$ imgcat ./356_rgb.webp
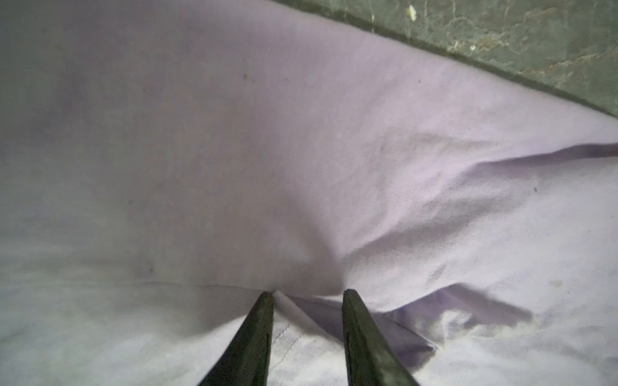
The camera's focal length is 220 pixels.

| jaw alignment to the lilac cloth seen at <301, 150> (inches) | 0.1 left, then 2.3 up |
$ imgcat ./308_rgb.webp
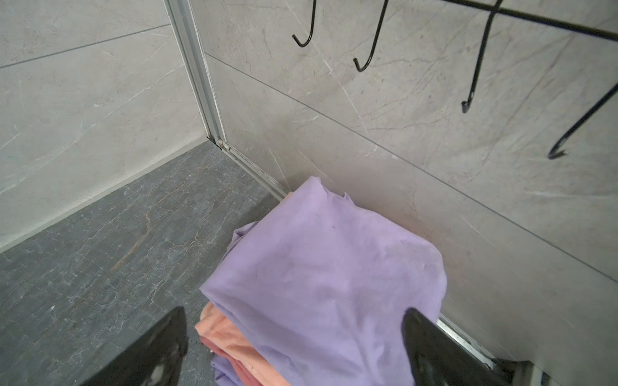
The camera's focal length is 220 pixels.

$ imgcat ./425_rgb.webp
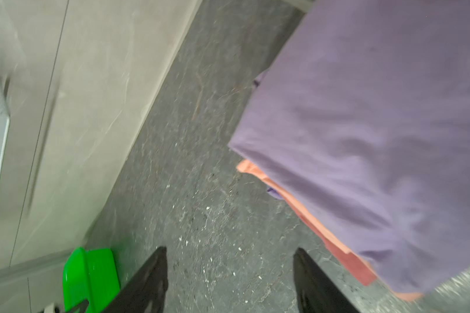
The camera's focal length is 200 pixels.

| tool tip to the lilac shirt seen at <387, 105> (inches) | 6.5 |
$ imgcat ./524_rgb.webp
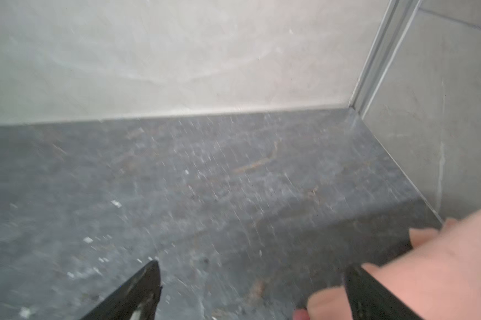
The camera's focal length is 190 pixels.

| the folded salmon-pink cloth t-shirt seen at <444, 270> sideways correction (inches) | 5.7 right |
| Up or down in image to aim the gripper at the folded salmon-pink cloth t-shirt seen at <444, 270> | down |
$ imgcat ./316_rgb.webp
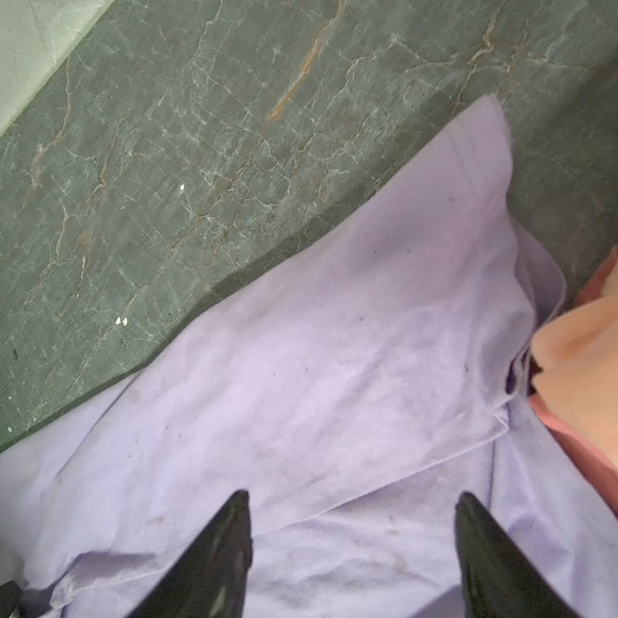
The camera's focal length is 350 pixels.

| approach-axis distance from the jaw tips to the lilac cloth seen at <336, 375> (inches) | 4.2 |
